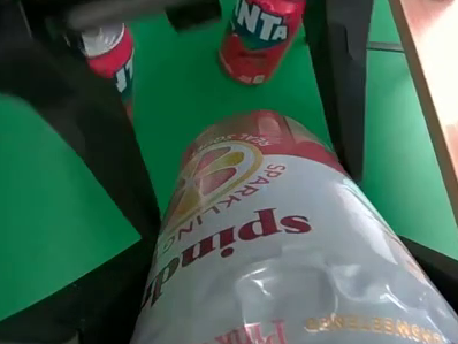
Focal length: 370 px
(1) Which of the red can at (108, 50) or the tall white canned beverage at (298, 312) would a ball rolled straight from the camera at constant speed hit first, if aimed at each in turn?
Solution: The tall white canned beverage.
(2) Were this image turned on its side clockwise, would the tall white canned beverage at (298, 312) be shown below or above the red can at (108, 50)?
Solution: Below.
(3) Sweeping right in the camera image, does the gripper travel away from or toward the red can at (108, 50)?
Solution: Away from.
(4) Want the tall white canned beverage at (298, 312) farther from the image centre? Push it from which side, right or left?
Solution: Left.
